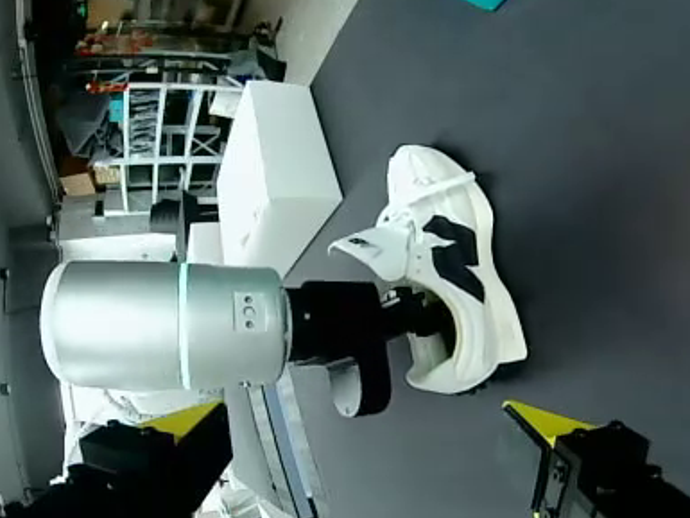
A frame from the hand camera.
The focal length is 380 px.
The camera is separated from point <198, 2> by 4121 mm.
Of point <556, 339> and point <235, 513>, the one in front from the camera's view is point <556, 339>.
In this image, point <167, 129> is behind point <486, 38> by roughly 3423 mm.
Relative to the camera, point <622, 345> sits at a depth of 255 mm.
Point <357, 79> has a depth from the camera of 602 mm.
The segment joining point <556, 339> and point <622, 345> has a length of 72 mm.
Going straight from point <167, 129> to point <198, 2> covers 2171 mm.
